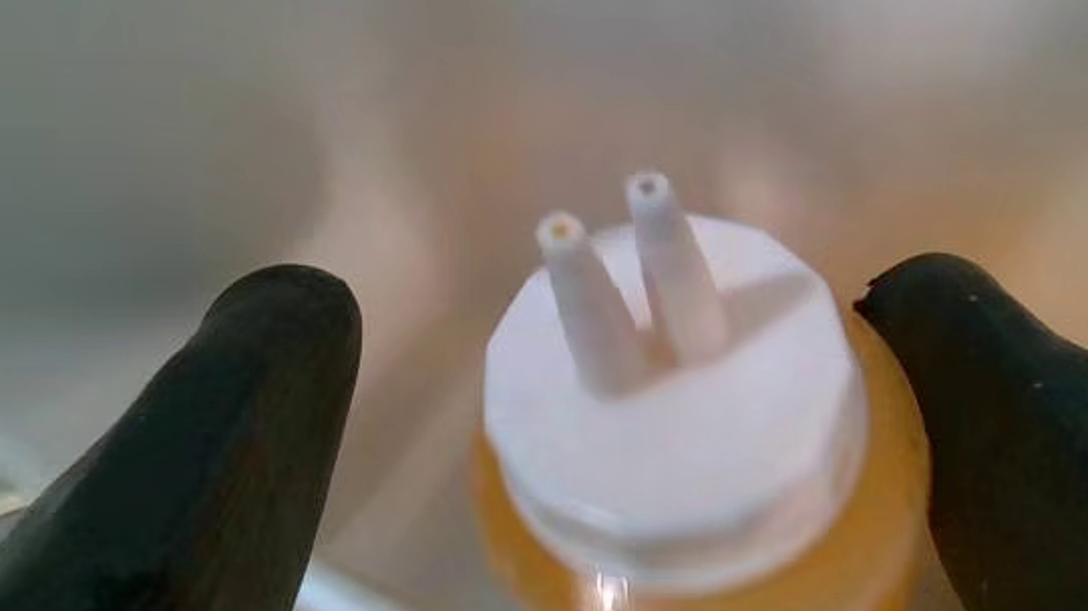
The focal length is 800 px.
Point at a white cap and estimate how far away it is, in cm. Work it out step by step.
Position in the image: (676, 402)
Edge pixels: (500, 322), (857, 475)
Apparent size = √((857 − 500)² + (475 − 322)²) = 388 px
True size ≈ 3.6 cm
Depth = focal length × true size / apparent size = 800 × 3.6 / 388 = 7.4 cm
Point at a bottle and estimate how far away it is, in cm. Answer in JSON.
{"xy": [702, 457], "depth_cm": 6.5}
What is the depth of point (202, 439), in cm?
6.3
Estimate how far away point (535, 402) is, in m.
0.073
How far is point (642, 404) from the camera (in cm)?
6.9
